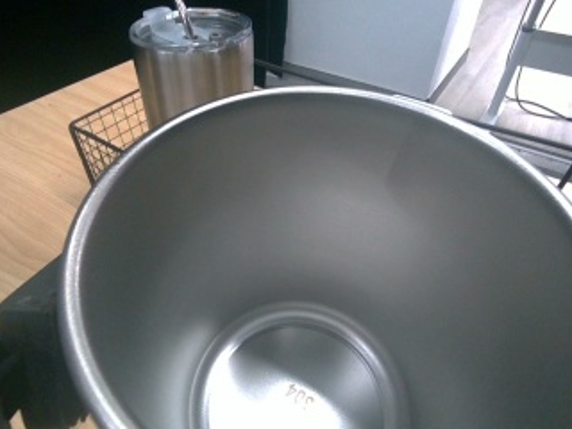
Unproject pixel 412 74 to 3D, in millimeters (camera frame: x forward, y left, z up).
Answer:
(1732, -562, 626)

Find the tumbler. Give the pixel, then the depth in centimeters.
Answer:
[192,61], 25.2 centimeters

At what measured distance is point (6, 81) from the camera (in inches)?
34.54

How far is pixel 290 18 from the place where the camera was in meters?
1.887

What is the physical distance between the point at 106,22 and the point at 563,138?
183.6 cm

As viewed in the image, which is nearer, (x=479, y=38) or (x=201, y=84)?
(x=201, y=84)

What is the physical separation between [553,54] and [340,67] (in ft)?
2.868

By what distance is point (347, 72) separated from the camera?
189.9 cm

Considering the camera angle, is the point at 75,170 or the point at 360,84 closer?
the point at 75,170

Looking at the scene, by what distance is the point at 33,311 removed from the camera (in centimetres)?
6.1

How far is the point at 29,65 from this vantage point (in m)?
0.908

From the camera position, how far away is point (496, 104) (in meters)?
1.683

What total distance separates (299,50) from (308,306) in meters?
2.036

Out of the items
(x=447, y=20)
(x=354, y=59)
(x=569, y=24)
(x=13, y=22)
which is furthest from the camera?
(x=569, y=24)

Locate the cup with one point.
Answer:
[333,269]

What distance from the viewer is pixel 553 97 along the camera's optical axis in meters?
1.985

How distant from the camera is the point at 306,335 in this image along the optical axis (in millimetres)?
124

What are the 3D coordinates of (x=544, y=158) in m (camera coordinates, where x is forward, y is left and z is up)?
(1.603, -1.066, 0.233)

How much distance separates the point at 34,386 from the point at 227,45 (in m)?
0.239
